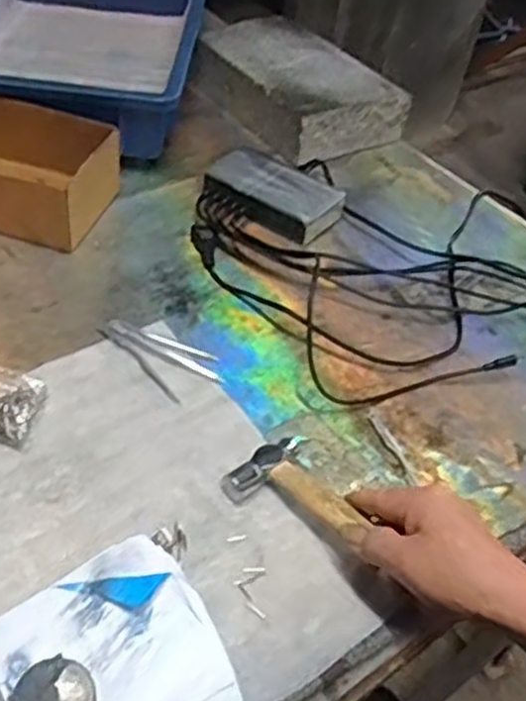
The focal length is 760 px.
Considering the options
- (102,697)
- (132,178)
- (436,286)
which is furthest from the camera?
(132,178)

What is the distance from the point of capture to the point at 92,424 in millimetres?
543

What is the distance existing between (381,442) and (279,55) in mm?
503

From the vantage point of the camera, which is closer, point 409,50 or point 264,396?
point 264,396

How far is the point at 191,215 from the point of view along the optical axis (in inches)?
28.10

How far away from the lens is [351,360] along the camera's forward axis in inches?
24.19

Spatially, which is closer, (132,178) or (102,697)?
(102,697)

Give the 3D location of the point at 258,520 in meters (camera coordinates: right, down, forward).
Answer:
(-0.003, 0.112, 0.505)

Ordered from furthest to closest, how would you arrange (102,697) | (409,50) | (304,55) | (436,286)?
(409,50) > (304,55) > (436,286) > (102,697)

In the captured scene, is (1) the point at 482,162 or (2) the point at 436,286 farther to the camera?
(1) the point at 482,162

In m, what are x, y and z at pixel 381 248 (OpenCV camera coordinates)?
(0.113, -0.098, 0.729)

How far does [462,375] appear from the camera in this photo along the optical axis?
0.615 metres

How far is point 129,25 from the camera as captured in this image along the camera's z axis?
0.946m

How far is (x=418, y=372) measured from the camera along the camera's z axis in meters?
0.620

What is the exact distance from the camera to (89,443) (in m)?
0.532

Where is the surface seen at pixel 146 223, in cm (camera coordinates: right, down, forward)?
(-11.1, -12.1, 71.5)

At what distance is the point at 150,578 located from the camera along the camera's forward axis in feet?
1.373

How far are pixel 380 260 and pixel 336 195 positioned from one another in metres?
0.079

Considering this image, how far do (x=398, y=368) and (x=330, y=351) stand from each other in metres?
0.057

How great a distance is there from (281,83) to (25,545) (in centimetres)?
55.2

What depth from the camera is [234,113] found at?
0.871 meters

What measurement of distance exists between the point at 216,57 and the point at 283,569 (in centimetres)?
59.6

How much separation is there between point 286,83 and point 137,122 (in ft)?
0.589
